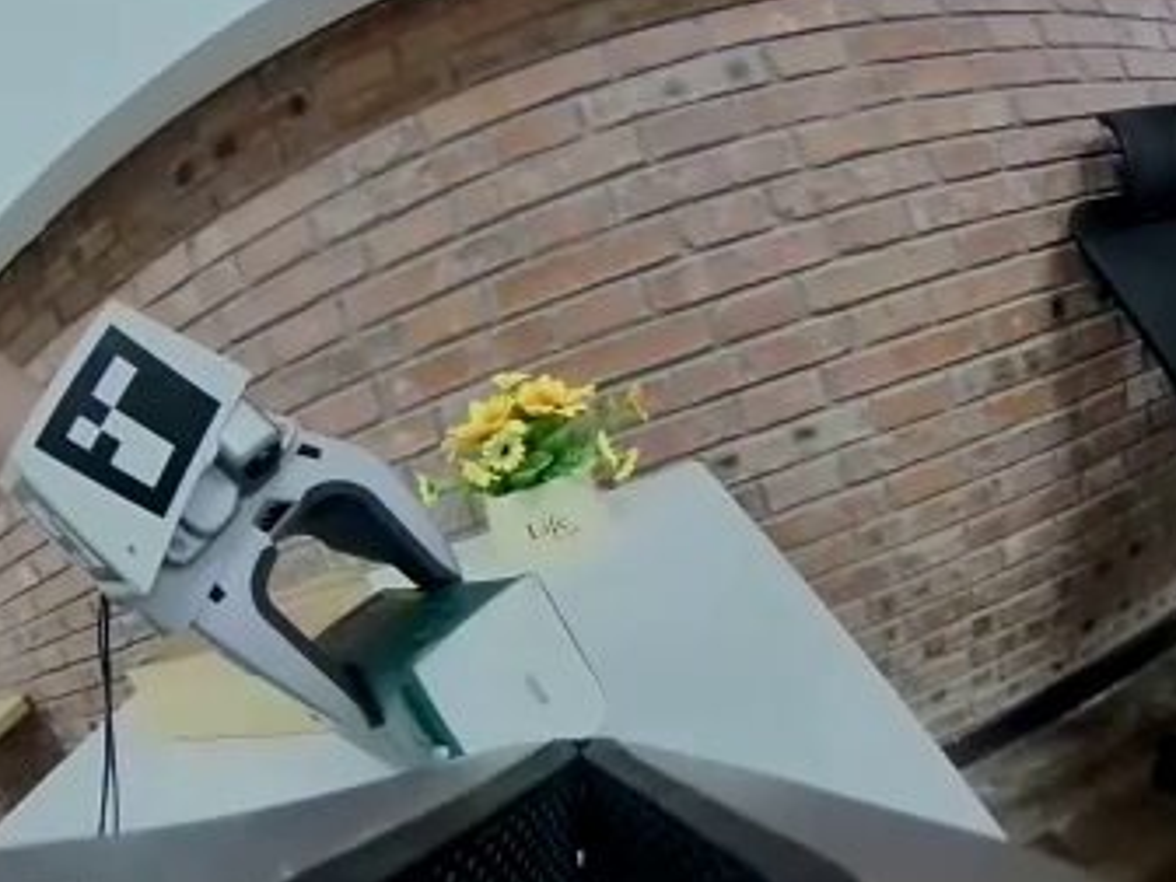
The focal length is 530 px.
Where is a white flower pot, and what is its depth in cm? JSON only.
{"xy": [554, 523], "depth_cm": 51.3}
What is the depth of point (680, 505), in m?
0.542
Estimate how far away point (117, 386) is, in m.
0.148
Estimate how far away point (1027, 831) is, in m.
0.741
